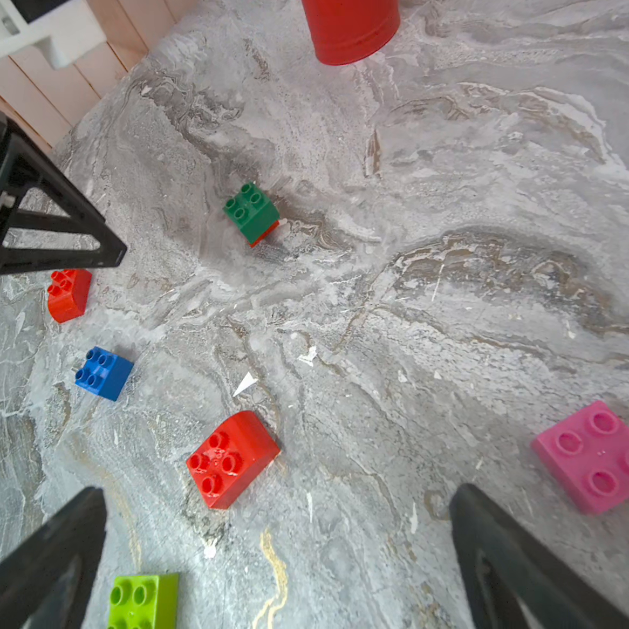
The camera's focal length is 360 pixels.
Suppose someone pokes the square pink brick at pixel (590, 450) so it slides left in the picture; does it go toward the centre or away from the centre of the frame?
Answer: toward the centre
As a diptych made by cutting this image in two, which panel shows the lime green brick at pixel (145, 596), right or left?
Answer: left
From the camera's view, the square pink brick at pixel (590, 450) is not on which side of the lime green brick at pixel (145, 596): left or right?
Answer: left
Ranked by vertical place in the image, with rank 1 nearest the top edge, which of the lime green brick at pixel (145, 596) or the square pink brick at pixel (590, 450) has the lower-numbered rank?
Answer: the square pink brick
